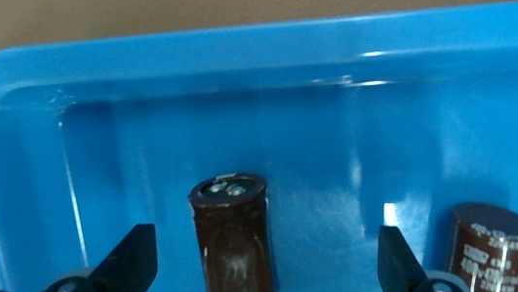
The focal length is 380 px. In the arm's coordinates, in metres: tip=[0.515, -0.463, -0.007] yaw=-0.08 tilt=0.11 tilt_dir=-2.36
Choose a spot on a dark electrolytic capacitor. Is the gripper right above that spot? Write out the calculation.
Dark electrolytic capacitor: at (227, 202)
Spot straight below the gripper: (267, 246)
Gap right in the image ≈ -0.011 m
Gap up in the image ≈ 0.032 m
Image right, in the arm's axes = (cos(yaw), sin(yaw)) = (cos(-0.08), sin(-0.08)) = (0.997, -0.080)
Image up, in the arm's axes = (-sin(yaw), cos(yaw)) = (0.080, 0.997)
Move = gap right × image right + gap up × image up = -0.011 × (0.997, -0.080) + 0.032 × (0.080, 0.997) = (-0.008, 0.033) m
Target = tip + move = (0.515, -0.463) + (-0.008, 0.033) = (0.507, -0.430) m
Length of the move = √((-0.008)² + 0.033²) = 0.034 m
Lined up (within 0.02 m)? 0.034 ≥ 0.02, so no
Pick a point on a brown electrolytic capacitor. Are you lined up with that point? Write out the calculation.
Brown electrolytic capacitor: at (497, 241)
Spot straight below the gripper: (267, 246)
Gap right in the image ≈ 0.083 m
Gap up in the image ≈ 0.021 m
Image right, in the arm's axes = (cos(yaw), sin(yaw)) = (cos(-0.08), sin(-0.08)) = (0.997, -0.080)
Image up, in the arm's axes = (-sin(yaw), cos(yaw)) = (0.080, 0.997)
Move = gap right × image right + gap up × image up = 0.083 × (0.997, -0.080) + 0.021 × (0.080, 0.997) = (0.084, 0.014) m
Target = tip + move = (0.515, -0.463) + (0.084, 0.014) = (0.599, -0.449) m
Length of the move = √(0.084² + 0.014²) = 0.085 m
Lined up (within 0.02 m)? 0.085 ≥ 0.02, so no
